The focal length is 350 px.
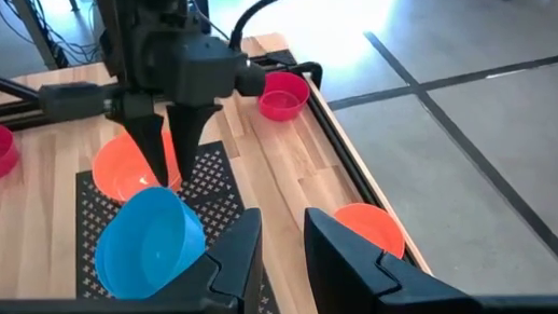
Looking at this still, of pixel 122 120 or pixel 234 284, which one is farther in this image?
pixel 122 120

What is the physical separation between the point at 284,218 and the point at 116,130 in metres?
0.40

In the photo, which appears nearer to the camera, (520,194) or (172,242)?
(172,242)

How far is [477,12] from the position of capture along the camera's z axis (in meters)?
2.82

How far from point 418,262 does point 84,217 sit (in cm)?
49.2

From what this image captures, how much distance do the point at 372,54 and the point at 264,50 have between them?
66.35 inches

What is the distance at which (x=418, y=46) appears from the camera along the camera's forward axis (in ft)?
8.18

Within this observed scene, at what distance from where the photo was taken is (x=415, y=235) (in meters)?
1.54

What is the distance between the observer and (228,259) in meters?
0.07

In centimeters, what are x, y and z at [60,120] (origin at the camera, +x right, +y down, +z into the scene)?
(-15.2, -2.5, 23.5)

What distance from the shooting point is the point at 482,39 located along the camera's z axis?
2.57 m

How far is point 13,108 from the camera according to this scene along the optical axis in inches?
28.28

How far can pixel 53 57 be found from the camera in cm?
171.3

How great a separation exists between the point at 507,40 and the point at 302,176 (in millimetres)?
2607

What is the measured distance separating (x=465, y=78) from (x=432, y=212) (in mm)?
1098

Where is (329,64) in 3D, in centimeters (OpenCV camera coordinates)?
(31.8, -59.6, 231.8)

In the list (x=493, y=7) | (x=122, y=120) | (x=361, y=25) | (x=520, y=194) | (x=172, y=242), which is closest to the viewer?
(x=122, y=120)

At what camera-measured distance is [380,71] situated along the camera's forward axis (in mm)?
2290

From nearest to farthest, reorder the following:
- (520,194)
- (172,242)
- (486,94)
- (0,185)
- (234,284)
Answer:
(234,284) → (172,242) → (0,185) → (520,194) → (486,94)

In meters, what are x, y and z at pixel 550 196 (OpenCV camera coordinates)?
(1.273, 0.189, 1.714)

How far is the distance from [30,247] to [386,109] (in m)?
1.87

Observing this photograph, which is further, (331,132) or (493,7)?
(493,7)

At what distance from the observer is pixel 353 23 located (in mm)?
2675
